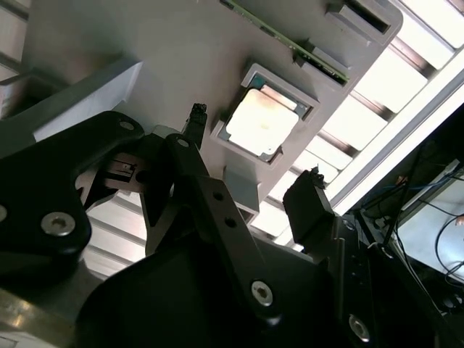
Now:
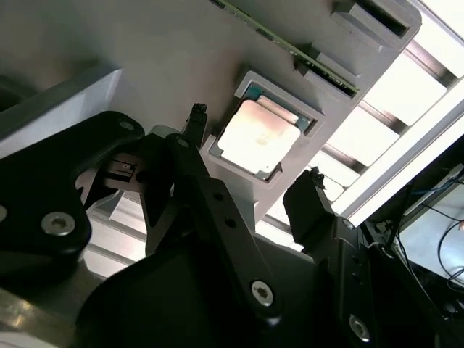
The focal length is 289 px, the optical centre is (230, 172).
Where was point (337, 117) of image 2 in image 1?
[331, 104]
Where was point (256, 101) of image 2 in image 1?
[260, 90]
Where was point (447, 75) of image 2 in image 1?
[428, 68]
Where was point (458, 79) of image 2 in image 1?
[437, 71]
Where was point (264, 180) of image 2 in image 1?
[267, 162]
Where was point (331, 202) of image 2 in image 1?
[327, 184]
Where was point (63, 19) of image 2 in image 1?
[93, 18]
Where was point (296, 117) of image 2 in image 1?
[295, 104]
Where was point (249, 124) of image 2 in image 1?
[253, 110]
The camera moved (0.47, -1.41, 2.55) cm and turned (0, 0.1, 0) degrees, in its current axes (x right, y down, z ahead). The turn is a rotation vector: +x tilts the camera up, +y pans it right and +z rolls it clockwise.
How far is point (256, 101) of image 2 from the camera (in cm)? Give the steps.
In image 1: (260, 90)
Lens distortion: small
Corrected for the turn = (260, 90) rotated by (0, -0.1, 0) degrees = (259, 90)
Shift in y = 90 − 101 = -11 px
Pixels from centre = 90 − 172 = -82 px
Depth = (focal length × move down − pixels from centre × move ahead) / shift = (289 × (-1.41) − (-82) × 2.55) / (-11) = (-407.49 − (-209.1)) / (-11) = -198.39 / (-11) = 18.0 cm
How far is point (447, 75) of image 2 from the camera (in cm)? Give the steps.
In image 1: (428, 68)
Lens distortion: small
Corrected for the turn = (428, 68) rotated by (0, -0.1, 0) degrees = (427, 68)
Shift in x = 427 − 447 = -20 px
Pixels from centre = 427 − 230 = 197 px
Depth = (focal length × move right − pixels from centre × move ahead) / shift = (289 × 0.47 − 197 × 2.55) / (-20) = (135.83 − 502.35) / (-20) = -366.52 / (-20) = 18.3 cm
